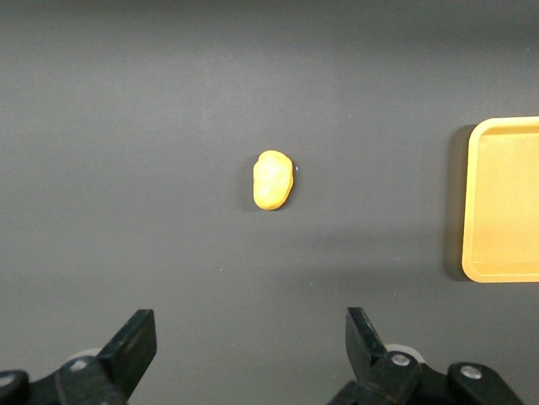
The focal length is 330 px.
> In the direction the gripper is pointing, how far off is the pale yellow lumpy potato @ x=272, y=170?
The gripper's remaining advance to be level with the pale yellow lumpy potato @ x=272, y=170 is 342 millimetres.
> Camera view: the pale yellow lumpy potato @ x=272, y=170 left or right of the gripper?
From the hand's current position, the pale yellow lumpy potato @ x=272, y=170 is to the right.
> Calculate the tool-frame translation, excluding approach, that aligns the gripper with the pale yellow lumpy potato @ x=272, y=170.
The sideways and vertical offset from the gripper's axis to the pale yellow lumpy potato @ x=272, y=170 is 10 millimetres to the right and 86 millimetres up.
